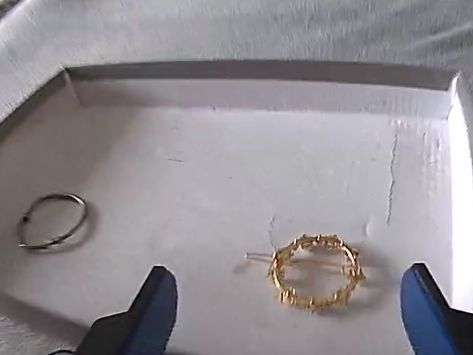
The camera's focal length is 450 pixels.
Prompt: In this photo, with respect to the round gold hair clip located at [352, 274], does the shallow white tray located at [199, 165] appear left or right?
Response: left

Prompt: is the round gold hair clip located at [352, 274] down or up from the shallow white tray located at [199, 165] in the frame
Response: down

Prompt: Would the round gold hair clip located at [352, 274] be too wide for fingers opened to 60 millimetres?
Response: no

